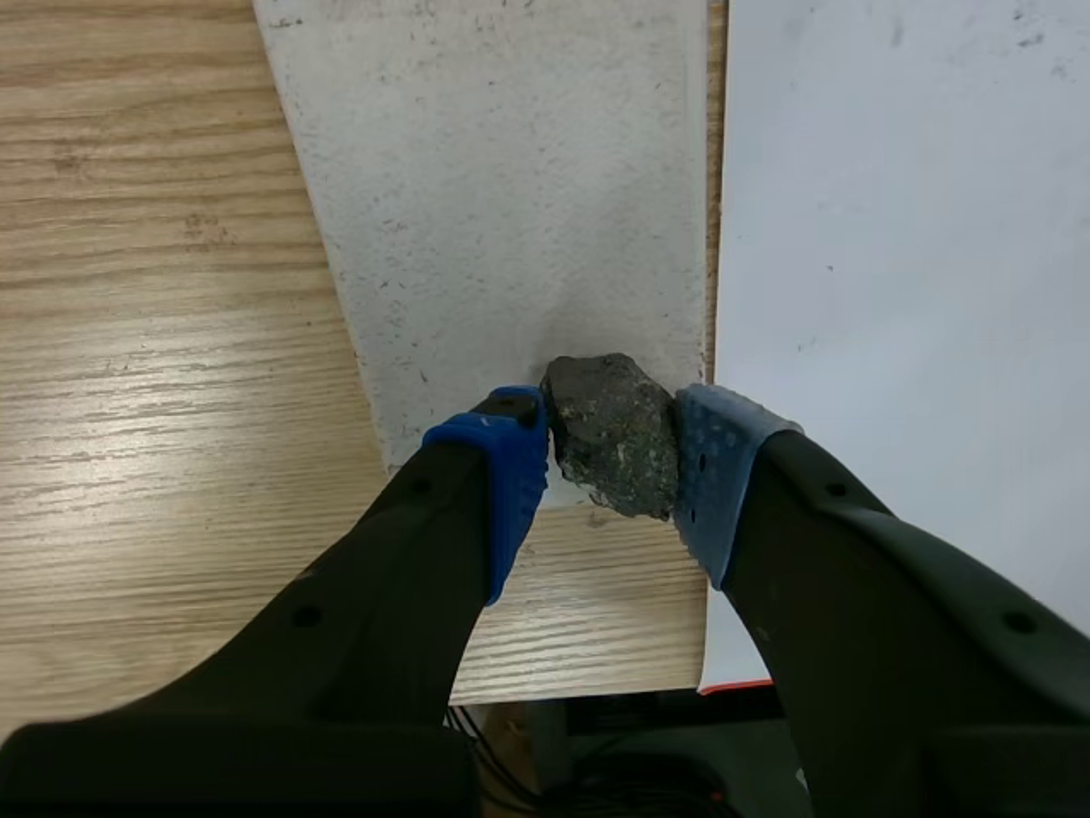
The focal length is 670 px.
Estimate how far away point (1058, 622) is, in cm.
7.1
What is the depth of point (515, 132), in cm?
9.4
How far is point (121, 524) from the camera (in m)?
0.145
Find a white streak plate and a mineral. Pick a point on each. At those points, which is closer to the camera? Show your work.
White streak plate: at (511, 207), depth: about 9.9 cm
Mineral: at (610, 438), depth: about 12.0 cm
Compare the depths: 9.9 < 12.0
Answer: white streak plate
